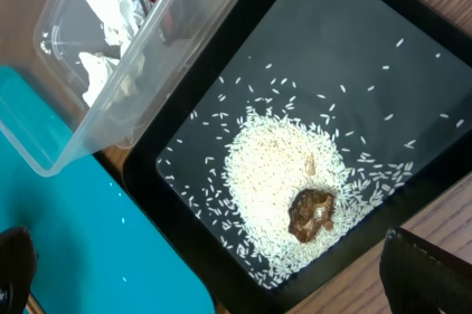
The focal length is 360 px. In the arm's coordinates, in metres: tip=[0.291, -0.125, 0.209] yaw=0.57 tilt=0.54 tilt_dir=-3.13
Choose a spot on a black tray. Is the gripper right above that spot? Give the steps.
Black tray: pixel (449, 60)
Spot straight below the gripper: (332, 122)
Offset right in the image ≈ 0.073 m
Offset up in the image ≈ 0.048 m
Image right, in the arm's axes = (cos(yaw), sin(yaw)) = (cos(0.57), sin(0.57)) = (0.842, 0.540)
Image up, in the arm's axes = (-sin(yaw), cos(yaw)) = (-0.540, 0.842)
Move = offset right * image right + offset up * image up = 0.073 * (0.842, 0.540) + 0.048 * (-0.540, 0.842) = (0.036, 0.080) m
New position = tip + move = (0.291, -0.125) + (0.036, 0.080) = (0.327, -0.045) m
Distance to move = sqrt(0.036^2 + 0.080^2) = 0.088 m
Lined up (within 0.02 m)? 0.088 >= 0.02, so no
